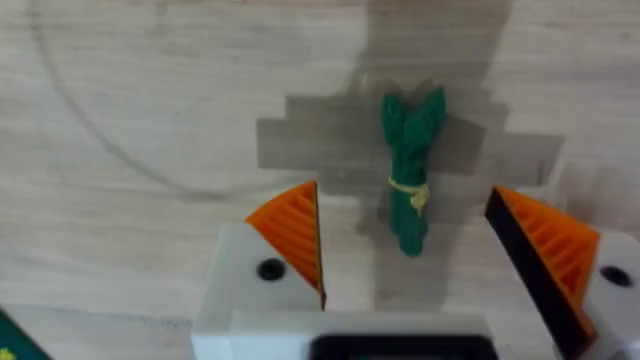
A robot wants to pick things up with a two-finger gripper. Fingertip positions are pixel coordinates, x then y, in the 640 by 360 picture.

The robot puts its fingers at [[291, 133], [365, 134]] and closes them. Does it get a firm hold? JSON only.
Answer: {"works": false, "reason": "misses"}

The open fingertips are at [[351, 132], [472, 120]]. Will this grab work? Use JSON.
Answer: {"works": true}

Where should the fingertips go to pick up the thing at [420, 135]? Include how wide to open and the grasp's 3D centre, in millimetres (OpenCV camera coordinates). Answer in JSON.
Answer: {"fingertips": [[371, 171], [443, 167]], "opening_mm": 43, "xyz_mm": [55, -8, 224]}

